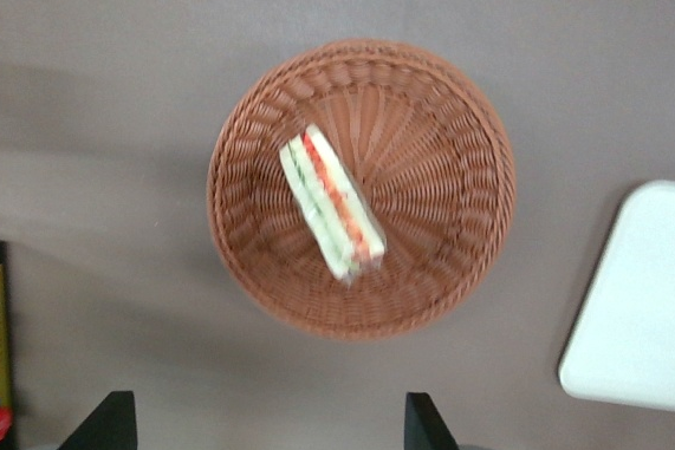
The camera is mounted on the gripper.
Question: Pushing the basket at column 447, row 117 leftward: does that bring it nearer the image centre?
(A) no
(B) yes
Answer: (B) yes

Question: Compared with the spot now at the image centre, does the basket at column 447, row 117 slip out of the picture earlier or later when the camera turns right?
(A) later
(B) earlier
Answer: (A) later

